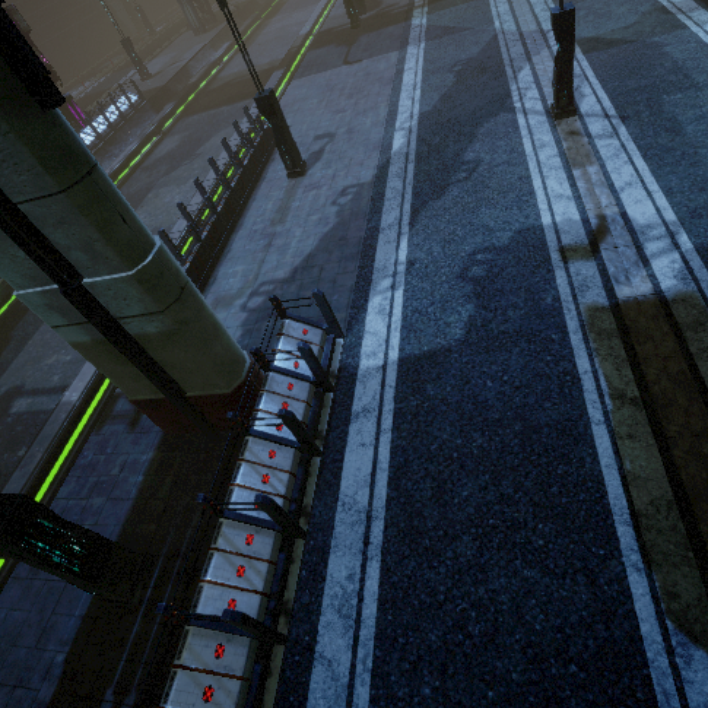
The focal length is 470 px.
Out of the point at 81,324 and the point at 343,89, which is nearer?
the point at 81,324

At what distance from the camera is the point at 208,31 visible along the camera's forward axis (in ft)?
113

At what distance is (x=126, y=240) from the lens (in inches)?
209

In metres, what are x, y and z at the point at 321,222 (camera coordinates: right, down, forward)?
(-0.82, -3.41, 11.76)

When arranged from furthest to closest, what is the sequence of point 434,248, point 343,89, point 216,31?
point 216,31 → point 343,89 → point 434,248

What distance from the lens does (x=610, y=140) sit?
10.3m

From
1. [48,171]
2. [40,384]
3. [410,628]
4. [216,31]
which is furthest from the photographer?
[216,31]

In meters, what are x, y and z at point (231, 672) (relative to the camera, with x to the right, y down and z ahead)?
(-1.37, 3.54, 5.63)

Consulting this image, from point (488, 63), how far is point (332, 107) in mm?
5678

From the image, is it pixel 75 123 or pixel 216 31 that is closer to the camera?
pixel 75 123

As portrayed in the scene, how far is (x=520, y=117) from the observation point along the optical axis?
12.1 meters

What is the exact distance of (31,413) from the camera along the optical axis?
1220 centimetres

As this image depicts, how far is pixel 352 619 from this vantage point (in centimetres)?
594

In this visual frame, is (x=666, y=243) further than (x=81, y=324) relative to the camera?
Yes

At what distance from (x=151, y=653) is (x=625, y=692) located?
551 centimetres

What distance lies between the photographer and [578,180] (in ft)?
31.8

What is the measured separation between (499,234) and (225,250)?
708cm

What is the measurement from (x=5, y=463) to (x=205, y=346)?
8118mm

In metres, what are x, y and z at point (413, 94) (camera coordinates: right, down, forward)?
(2.06, -8.91, 15.17)

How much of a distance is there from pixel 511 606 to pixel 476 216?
7.42 m

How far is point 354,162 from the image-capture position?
13.3m

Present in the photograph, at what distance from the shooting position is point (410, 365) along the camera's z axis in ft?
26.3

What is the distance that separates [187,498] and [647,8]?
19.3 metres
